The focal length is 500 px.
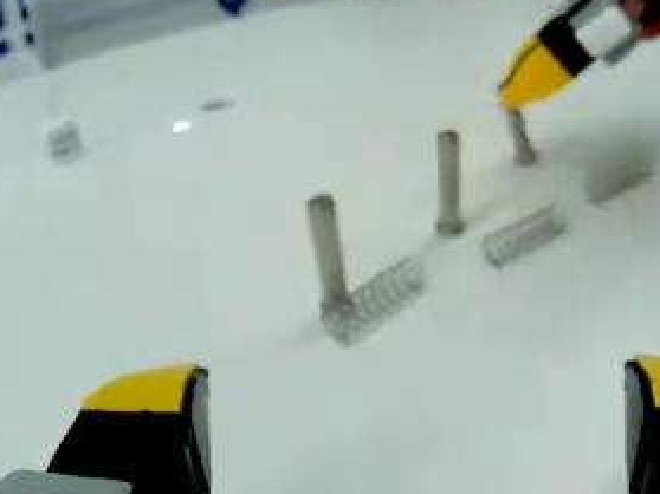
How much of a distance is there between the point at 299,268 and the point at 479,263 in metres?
0.09

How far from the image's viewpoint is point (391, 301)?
23.4 centimetres

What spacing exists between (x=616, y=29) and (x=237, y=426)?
27.2 cm

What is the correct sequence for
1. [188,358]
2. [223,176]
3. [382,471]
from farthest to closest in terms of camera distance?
[223,176], [188,358], [382,471]

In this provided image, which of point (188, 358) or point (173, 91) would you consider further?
point (173, 91)

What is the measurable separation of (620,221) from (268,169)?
0.802 feet

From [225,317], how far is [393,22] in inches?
29.01

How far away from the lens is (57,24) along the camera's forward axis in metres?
0.85

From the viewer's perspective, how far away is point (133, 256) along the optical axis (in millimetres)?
288

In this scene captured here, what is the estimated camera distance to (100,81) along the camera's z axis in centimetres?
69.2

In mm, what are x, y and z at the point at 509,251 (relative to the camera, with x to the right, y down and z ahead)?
(92, 5, 249)

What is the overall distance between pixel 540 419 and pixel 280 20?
979 mm

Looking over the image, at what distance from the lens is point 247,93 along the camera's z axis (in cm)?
53.6

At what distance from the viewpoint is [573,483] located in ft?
0.46

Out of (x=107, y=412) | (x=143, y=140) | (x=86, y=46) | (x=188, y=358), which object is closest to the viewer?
(x=107, y=412)

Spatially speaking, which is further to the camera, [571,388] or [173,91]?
[173,91]

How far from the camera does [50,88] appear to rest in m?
0.70

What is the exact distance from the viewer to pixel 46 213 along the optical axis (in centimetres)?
34.2

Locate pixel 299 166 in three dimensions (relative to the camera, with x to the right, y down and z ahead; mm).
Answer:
(-23, -58, 364)

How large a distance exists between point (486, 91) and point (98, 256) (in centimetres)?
38.0

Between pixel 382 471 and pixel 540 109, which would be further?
pixel 540 109

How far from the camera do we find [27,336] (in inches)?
9.13

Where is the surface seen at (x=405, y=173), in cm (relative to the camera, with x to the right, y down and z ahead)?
(5.1, -5.0, 33.6)
